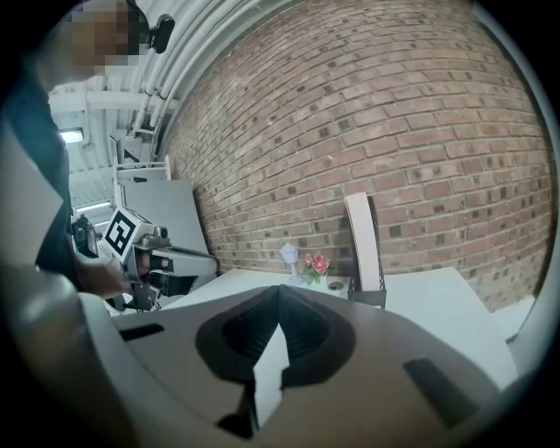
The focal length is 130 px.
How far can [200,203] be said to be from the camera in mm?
995

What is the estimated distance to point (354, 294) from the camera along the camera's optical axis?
0.249 meters

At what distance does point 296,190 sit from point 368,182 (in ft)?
0.916

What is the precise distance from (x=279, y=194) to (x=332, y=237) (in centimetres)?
29.5

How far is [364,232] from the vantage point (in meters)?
0.229

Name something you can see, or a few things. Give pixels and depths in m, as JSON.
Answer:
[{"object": "folder", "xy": [362, 241], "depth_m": 0.235}]

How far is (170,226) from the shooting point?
76.0cm

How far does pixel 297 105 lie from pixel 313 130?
145 millimetres

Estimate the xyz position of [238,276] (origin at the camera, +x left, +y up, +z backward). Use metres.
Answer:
(0.260, -0.334, -0.777)

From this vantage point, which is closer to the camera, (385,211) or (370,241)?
(370,241)

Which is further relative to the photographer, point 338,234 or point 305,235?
point 305,235

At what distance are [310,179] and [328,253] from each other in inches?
12.22

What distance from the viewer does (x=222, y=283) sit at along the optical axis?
0.726m

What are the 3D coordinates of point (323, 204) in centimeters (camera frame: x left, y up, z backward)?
(-16.9, 7.2, -49.8)

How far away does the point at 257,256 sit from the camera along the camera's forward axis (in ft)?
2.496

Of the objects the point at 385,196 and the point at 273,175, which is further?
the point at 273,175

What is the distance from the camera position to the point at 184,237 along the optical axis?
0.832 m

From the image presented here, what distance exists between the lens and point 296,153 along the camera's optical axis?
504 millimetres
